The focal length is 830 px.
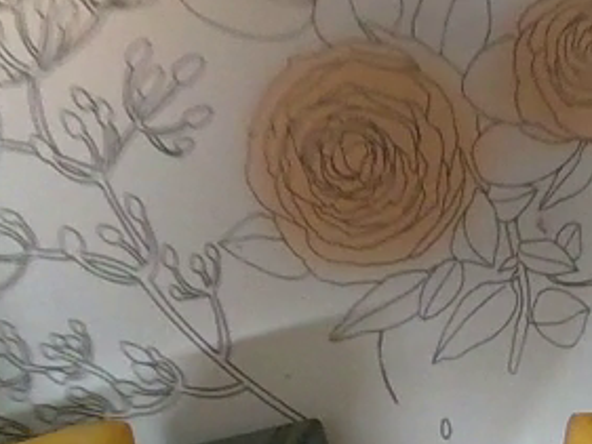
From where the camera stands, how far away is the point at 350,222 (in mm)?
139

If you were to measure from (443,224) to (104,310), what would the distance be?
0.204 ft

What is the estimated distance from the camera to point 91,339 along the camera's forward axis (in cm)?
15.1

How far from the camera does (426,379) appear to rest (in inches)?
5.43

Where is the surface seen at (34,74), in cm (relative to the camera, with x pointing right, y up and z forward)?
(-4.8, 2.7, 15.1)

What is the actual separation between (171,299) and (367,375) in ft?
0.120

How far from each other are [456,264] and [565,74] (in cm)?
3.6

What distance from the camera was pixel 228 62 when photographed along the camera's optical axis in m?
0.142

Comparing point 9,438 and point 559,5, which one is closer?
point 559,5

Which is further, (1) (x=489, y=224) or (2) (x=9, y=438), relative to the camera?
(2) (x=9, y=438)

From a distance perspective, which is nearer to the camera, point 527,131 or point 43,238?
point 527,131

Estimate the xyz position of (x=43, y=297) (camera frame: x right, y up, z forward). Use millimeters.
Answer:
(-46, -13, 153)

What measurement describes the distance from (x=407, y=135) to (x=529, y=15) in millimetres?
28

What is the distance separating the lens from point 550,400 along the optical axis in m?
0.134

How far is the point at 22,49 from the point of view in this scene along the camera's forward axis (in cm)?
15.1

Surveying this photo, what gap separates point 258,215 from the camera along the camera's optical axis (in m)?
0.143

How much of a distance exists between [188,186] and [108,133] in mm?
18

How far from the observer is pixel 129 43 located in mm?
146

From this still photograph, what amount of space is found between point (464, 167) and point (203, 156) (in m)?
0.045

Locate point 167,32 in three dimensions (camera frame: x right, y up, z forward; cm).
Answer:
(-2.3, 3.4, 14.4)

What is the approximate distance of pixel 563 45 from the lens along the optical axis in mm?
129
